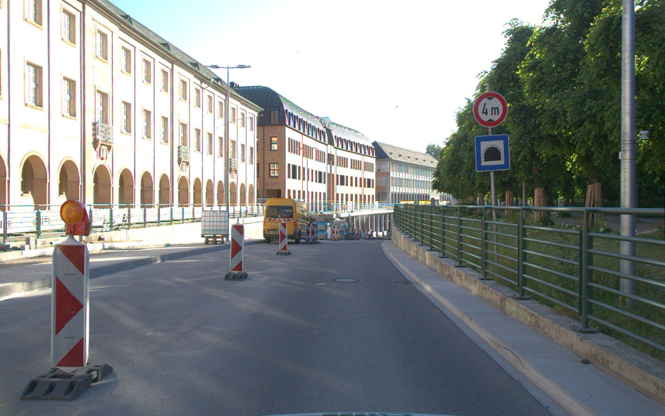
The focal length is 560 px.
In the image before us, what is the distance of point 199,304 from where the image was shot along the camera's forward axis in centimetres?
904

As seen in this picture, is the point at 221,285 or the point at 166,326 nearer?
the point at 166,326

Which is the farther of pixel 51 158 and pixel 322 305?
pixel 51 158

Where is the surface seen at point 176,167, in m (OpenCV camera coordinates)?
(-13.77, -3.01, 47.64)

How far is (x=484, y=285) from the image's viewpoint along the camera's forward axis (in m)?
9.42

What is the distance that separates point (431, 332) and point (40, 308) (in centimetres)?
572

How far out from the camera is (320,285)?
1168 centimetres

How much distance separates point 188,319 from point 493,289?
4675mm

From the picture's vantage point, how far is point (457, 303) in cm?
881

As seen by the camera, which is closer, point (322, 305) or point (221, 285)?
point (322, 305)

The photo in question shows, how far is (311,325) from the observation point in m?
7.47

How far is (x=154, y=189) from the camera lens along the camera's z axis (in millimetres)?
43768

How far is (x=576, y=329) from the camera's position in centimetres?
582

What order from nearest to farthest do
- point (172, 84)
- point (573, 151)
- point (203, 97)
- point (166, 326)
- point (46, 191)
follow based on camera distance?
point (166, 326) → point (573, 151) → point (46, 191) → point (172, 84) → point (203, 97)

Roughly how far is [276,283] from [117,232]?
1744 cm

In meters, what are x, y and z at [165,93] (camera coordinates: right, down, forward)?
(-14.14, -8.63, 45.73)

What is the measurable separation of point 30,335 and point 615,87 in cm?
1724

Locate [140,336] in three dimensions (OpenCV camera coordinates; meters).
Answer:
(-2.37, 1.50, 6.73)

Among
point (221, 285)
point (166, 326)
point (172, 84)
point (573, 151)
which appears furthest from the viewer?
point (172, 84)

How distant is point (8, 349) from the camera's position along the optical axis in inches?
235

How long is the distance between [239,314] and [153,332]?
160cm

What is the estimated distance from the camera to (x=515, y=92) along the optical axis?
2826cm

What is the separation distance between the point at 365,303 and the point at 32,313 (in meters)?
5.06
